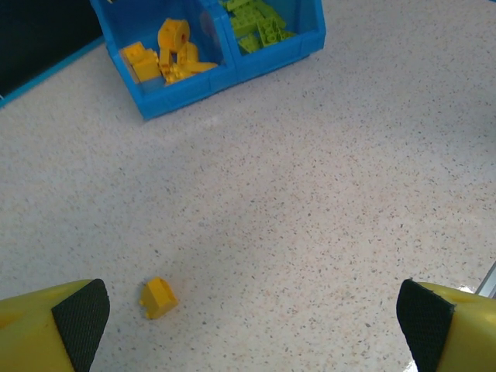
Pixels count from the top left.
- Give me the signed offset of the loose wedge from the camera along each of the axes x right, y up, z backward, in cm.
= [-9.4, -11.9, -31.8]
